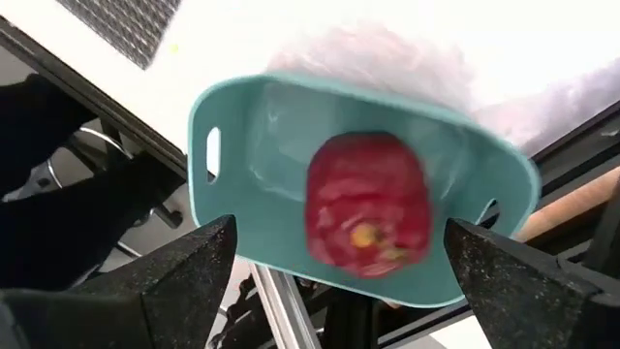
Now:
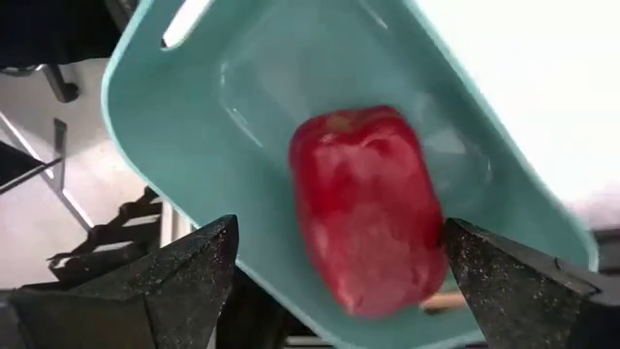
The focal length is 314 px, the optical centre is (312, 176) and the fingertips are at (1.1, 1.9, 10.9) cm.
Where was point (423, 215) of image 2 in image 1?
[412, 195]
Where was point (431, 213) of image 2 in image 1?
[420, 196]
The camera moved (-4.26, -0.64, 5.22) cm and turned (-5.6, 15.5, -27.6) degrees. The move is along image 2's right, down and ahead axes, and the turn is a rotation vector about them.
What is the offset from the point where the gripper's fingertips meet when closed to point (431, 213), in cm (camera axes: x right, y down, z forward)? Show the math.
Same point in image 1: (420, 196)
Lens distortion: small
Corrected for the turn = (420, 196) rotated by (5.6, -15.5, 27.6) degrees = (321, 192)
Parallax in x = 321 − 431 = -110 px
Pixels from centre = 321 − 312 = 9 px
Depth = (focal length × move right − pixels from centre × move ahead) ÷ parallax = (314 × (-4.26) − 9 × 5.22) ÷ (-110) = (-1337.64 − 46.98) ÷ (-110) = -1384.62 ÷ (-110) = 12.6 cm
Right of the camera = (x − centre x) × depth ÷ focal length = (431 − 312) × 12.6 ÷ 314 = 4.8 cm
Down from the camera = (y − centre y) × depth ÷ focal length = (213 − 176) × 12.6 ÷ 314 = 1.5 cm
From the fingertips = (right, down, depth) − fingertips = (4.8, 1.5, 12.6) − (1.1, 1.9, 10.9) = (3.7, -0.4, 1.7) cm
Between the fingers? no
